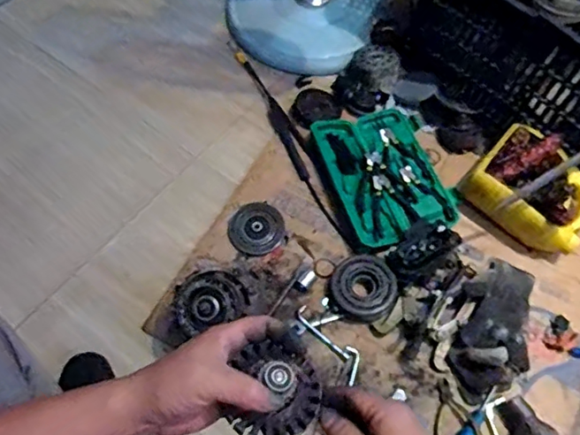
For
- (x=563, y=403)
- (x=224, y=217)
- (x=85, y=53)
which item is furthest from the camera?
(x=85, y=53)

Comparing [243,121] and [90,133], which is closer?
[243,121]

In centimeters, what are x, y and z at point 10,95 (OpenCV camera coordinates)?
(-64.9, -28.2, 122.4)

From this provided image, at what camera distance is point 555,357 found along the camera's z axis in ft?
2.936

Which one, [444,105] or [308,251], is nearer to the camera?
[308,251]

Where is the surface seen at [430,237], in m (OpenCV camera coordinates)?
(0.245, 0.035, 0.922)

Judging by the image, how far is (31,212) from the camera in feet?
4.095

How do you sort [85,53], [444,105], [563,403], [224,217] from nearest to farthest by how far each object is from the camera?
[563,403]
[224,217]
[444,105]
[85,53]

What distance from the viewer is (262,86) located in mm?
1207

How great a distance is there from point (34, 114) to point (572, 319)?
3.986 feet

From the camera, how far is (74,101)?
4.074 ft

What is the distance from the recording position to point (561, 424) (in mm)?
847

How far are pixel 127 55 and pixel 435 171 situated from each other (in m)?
0.745

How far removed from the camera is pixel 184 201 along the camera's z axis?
1.027m

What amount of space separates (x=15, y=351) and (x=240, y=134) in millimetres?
689

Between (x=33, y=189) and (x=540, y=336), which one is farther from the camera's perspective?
(x=33, y=189)

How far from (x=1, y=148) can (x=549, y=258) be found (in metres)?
1.208

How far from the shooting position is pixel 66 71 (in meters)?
1.223

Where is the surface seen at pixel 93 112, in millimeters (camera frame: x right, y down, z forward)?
(-466, -248, 1249)

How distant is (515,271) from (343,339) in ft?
1.125

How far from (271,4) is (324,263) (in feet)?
2.180

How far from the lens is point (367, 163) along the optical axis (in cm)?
104.3

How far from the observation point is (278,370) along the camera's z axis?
1.335 feet
